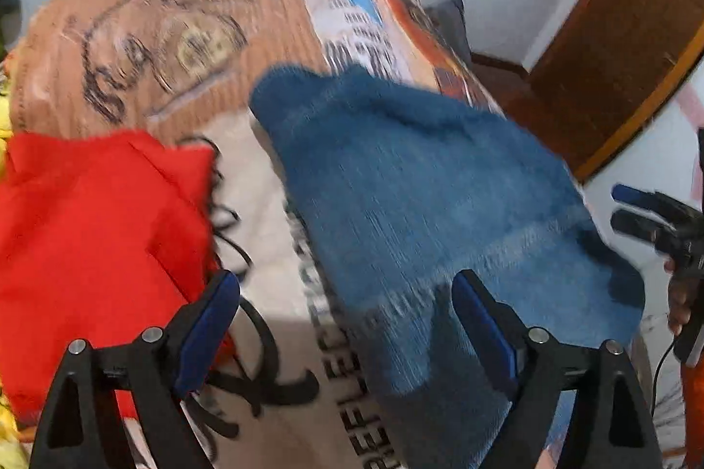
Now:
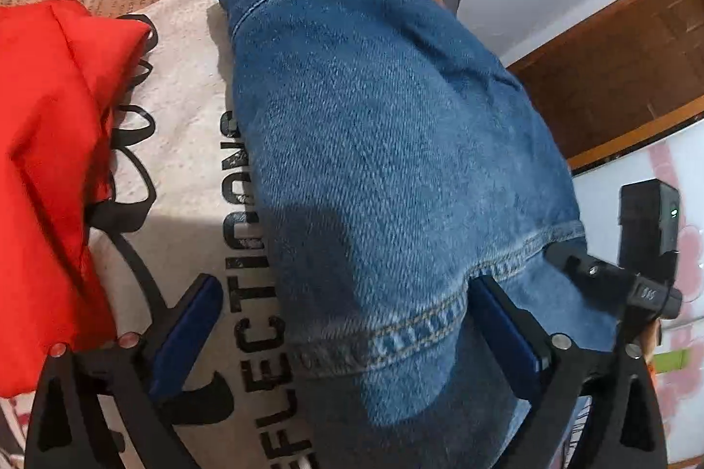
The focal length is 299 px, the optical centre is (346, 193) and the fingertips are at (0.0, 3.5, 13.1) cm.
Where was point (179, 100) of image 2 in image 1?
[251, 196]
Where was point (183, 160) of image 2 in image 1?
[265, 237]
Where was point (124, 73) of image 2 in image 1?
[206, 184]
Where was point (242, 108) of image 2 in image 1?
[296, 198]
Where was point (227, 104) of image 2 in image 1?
[285, 195]
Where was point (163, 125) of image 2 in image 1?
[245, 215]
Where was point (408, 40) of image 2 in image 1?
[393, 120]
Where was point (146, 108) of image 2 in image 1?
[229, 205]
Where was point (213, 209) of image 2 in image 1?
[292, 265]
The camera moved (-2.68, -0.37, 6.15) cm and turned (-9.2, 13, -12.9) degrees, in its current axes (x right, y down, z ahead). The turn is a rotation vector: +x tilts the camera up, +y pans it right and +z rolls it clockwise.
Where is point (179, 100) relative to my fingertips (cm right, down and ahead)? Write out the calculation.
Match in image 1: (251, 196)
Lens distortion: too large to triangulate
Depth by eye ≈ 13.0 cm
Right of the camera ≈ -8.5 cm
Down from the camera ≈ -4.8 cm
From the fingertips = (right, down, depth) − fingertips = (-8.5, -4.8, 13.0) − (0.0, 3.5, 13.1) = (-8.5, -8.3, -0.1) cm
Between the fingers? no
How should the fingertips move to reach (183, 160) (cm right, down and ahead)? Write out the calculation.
Match in image 1: (265, 237)
Lens distortion: too large to triangulate
Depth by eye ≈ 11.9 cm
Right of the camera ≈ -7.3 cm
Down from the camera ≈ -1.5 cm
From the fingertips = (right, down, depth) − fingertips = (-7.3, -1.5, 11.9) − (0.0, 3.5, 13.1) = (-7.3, -5.0, -1.2) cm
Between the fingers? no
